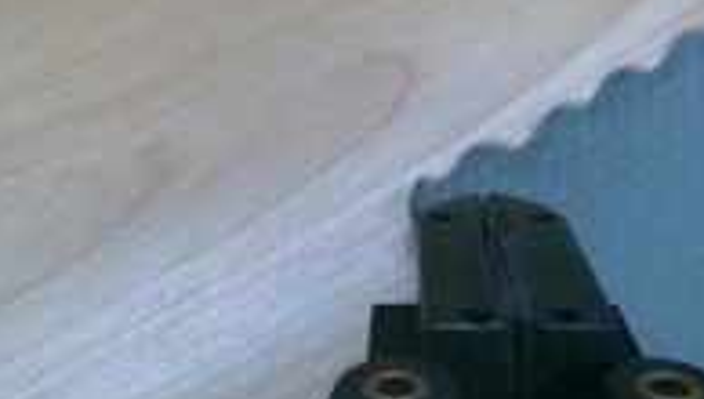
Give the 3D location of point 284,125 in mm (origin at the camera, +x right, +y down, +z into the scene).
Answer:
(-10, -12, 128)

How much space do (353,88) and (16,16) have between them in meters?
0.060

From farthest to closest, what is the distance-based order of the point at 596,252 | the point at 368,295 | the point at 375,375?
the point at 368,295
the point at 596,252
the point at 375,375

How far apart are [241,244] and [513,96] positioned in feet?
0.164

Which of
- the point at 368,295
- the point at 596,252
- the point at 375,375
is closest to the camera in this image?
the point at 375,375

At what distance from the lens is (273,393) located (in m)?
0.110

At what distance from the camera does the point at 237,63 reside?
0.439 ft

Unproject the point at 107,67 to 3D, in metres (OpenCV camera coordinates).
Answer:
(-0.040, -0.022, 0.135)

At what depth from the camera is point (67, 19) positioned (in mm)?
139

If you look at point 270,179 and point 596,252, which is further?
point 270,179

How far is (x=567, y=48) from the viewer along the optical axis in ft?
0.432

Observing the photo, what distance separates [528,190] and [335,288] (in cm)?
3.3

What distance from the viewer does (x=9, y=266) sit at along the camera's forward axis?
12.0cm

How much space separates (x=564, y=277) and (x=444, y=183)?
0.040 metres

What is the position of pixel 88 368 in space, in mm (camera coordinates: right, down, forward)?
(-37, 24, 113)

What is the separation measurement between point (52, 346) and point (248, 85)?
1.98 inches

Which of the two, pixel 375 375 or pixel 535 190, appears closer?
pixel 375 375

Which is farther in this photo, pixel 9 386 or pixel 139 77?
pixel 139 77

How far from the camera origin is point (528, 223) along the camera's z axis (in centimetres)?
9.4

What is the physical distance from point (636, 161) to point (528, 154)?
0.019 m

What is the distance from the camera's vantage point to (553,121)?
0.414 ft

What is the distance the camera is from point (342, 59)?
5.23 inches

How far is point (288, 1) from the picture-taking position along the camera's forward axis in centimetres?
13.8
